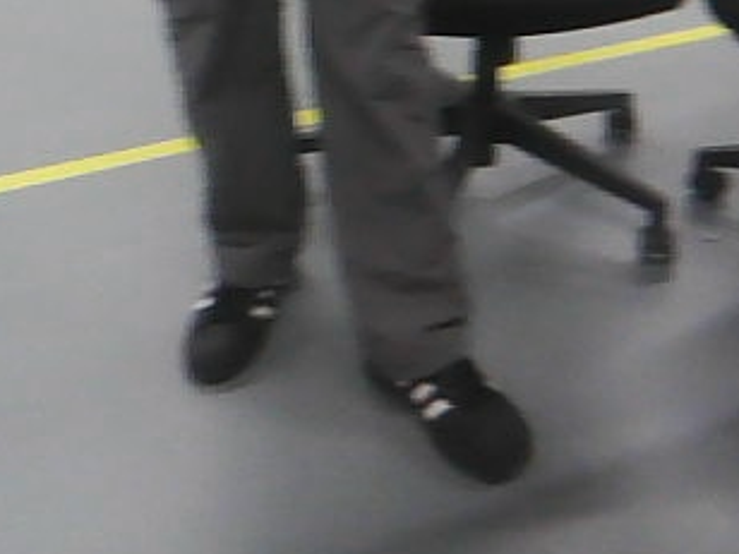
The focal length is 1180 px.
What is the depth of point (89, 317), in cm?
166.1
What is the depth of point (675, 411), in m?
1.437
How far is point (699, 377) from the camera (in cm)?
147.9
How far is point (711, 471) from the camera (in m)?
1.343
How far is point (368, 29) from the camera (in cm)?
133.0
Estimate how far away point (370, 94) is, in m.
1.375
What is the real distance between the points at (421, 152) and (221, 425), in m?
0.419
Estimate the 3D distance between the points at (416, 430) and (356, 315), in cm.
25.0
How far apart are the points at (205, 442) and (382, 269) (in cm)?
30.1
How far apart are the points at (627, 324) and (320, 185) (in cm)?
45.6
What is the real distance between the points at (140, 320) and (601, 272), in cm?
65.5
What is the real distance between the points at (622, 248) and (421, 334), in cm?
49.4
